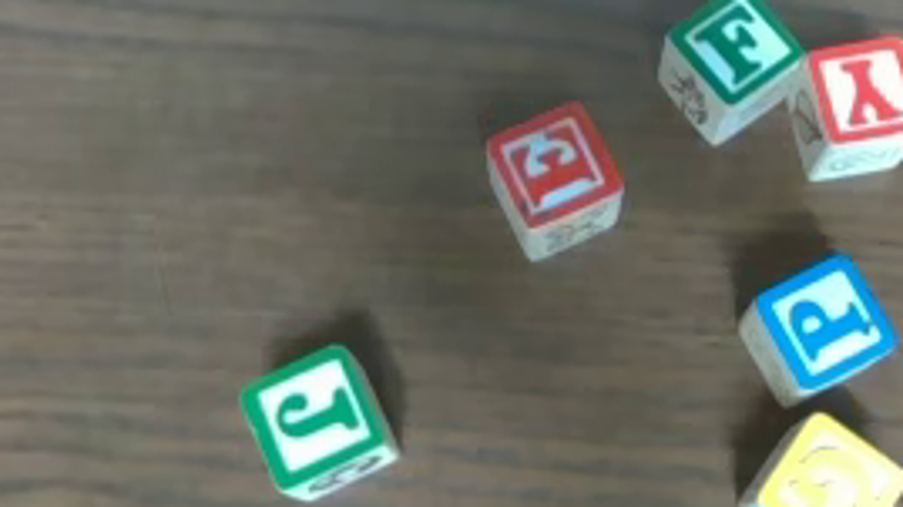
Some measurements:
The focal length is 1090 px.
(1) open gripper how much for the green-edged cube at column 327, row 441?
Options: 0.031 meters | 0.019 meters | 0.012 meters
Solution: 0.031 meters
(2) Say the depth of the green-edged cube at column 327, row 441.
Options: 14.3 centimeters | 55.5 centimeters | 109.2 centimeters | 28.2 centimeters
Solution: 28.2 centimeters
